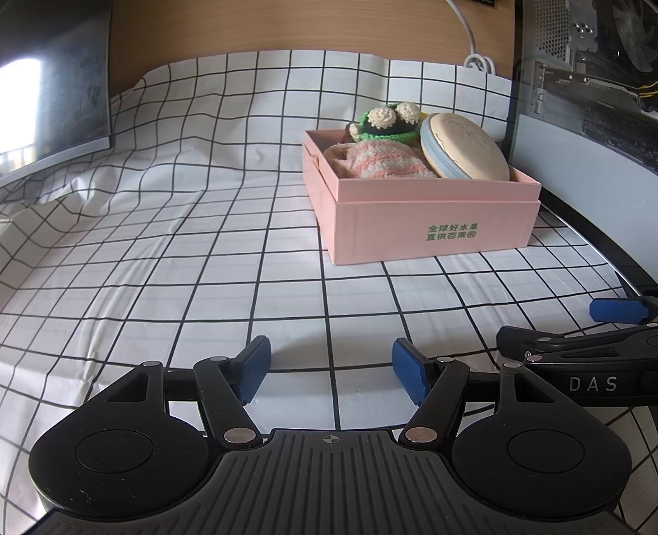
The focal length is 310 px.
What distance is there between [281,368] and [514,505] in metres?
0.137

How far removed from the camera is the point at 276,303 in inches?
7.87

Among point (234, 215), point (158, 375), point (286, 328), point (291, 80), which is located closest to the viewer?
point (158, 375)

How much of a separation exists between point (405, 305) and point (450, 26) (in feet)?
1.395

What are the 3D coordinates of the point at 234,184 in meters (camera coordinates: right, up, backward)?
(-0.125, 0.119, -0.373)

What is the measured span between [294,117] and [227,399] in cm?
37.9

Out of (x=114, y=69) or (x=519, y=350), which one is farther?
(x=114, y=69)

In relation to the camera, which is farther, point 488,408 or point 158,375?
point 488,408

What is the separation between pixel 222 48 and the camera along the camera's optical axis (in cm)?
33.4

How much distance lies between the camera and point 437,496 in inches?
1.67

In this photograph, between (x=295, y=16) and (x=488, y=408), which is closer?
(x=488, y=408)

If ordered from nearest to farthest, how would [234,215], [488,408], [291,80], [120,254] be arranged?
[488,408] → [120,254] → [234,215] → [291,80]

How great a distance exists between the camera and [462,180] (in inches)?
8.18

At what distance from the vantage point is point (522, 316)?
0.189 meters

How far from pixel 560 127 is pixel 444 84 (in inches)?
6.58

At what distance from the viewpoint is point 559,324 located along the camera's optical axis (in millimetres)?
180

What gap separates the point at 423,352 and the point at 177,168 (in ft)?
1.170

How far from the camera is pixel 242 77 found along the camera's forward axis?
1.160 ft

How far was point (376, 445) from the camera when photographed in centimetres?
5.8

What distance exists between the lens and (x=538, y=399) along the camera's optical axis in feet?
0.229

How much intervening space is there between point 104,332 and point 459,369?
213 millimetres

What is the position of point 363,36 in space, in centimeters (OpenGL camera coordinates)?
(4.6, 33.6, -33.4)

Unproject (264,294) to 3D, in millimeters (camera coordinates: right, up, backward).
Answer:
(-46, -12, -207)
